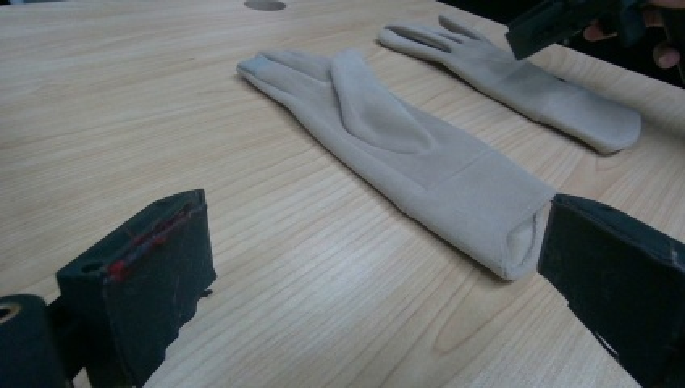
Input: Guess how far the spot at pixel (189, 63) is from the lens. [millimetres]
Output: 287
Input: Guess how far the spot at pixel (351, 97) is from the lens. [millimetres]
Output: 243
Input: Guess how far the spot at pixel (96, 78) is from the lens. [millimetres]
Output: 255
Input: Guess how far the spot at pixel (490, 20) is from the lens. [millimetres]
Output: 468
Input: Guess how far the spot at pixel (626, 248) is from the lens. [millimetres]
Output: 67
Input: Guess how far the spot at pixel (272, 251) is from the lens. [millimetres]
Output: 158
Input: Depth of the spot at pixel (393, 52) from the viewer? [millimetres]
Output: 352
